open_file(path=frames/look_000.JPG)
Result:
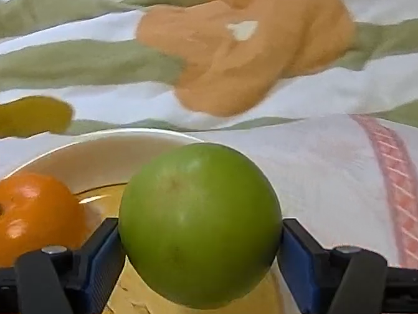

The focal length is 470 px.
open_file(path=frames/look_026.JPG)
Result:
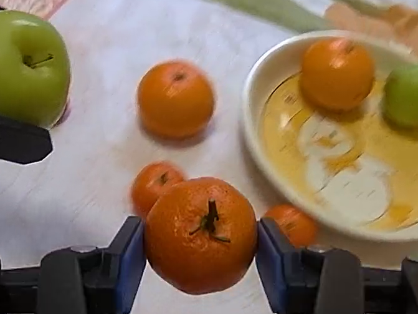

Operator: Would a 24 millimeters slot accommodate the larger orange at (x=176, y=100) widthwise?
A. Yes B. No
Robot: B
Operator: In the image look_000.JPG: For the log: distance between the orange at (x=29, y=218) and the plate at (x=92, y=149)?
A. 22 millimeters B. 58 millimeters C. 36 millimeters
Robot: B
